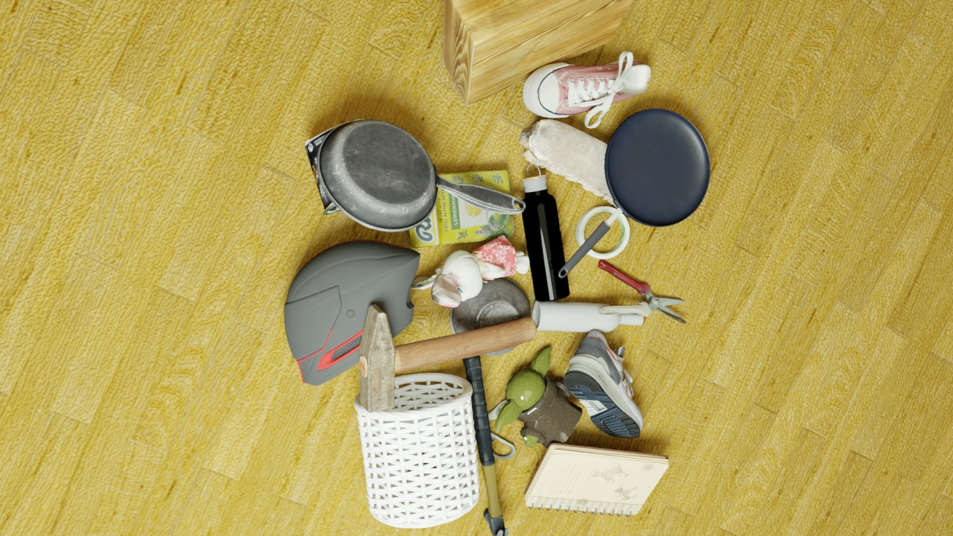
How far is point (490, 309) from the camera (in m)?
1.131
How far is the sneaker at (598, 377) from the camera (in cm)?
120.6
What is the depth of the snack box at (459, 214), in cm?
114.1
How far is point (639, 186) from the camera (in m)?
1.127
